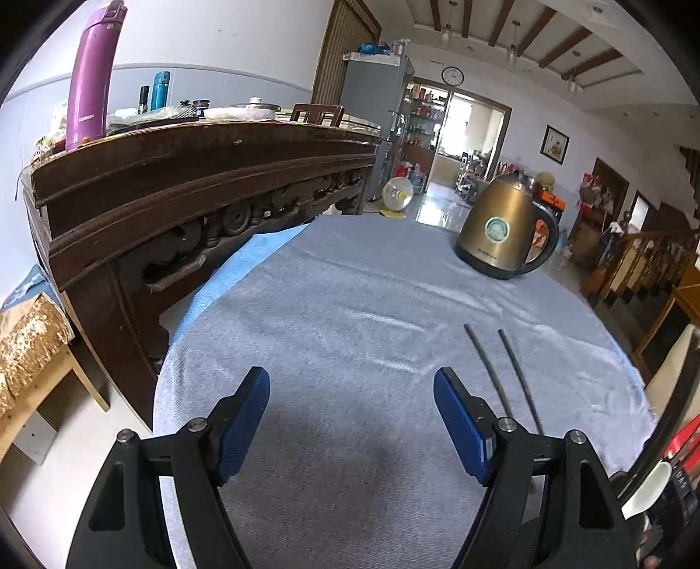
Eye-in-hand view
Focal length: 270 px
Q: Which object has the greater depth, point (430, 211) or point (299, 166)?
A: Point (430, 211).
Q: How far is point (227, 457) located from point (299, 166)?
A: 0.50 m.
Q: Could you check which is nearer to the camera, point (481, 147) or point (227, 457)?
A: Point (227, 457).
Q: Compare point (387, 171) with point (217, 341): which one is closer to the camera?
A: Point (217, 341).
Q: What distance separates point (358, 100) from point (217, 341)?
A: 3.03 m.
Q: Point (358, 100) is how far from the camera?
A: 2.31 m.
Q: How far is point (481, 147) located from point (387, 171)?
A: 2.15 m.
